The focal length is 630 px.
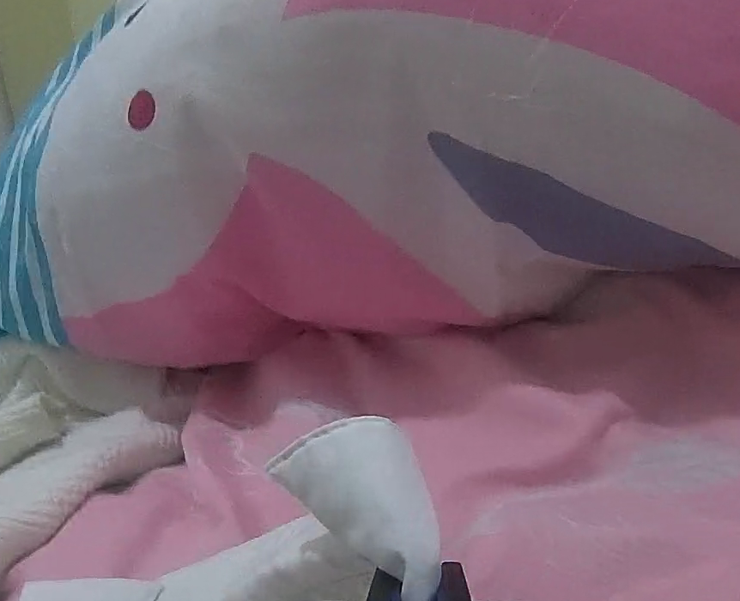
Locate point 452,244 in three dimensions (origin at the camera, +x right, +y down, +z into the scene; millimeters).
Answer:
(38, -27, 298)

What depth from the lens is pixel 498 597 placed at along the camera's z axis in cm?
21.1

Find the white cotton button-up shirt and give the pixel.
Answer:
(372, 499)

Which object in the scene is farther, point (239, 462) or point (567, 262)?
point (239, 462)

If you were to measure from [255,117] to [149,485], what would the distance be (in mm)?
214

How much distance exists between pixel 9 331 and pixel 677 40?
1.557 ft

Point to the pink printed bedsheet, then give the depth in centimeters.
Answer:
[728,525], 20.1 centimeters

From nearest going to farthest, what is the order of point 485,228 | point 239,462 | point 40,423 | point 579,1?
point 579,1 < point 485,228 < point 239,462 < point 40,423

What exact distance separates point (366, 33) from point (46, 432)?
0.324m

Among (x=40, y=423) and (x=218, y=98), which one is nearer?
(x=218, y=98)

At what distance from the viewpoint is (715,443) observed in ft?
0.787

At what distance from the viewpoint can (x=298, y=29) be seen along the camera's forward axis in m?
0.267

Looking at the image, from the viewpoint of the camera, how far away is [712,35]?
0.198m

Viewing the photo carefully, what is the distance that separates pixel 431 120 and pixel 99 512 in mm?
269

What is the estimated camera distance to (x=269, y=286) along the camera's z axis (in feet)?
1.170

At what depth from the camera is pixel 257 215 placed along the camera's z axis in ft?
1.057

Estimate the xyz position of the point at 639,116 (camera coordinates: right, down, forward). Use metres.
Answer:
(0.099, -0.074, 0.223)

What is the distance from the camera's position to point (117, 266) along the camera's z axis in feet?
1.229

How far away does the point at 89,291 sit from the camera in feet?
1.303
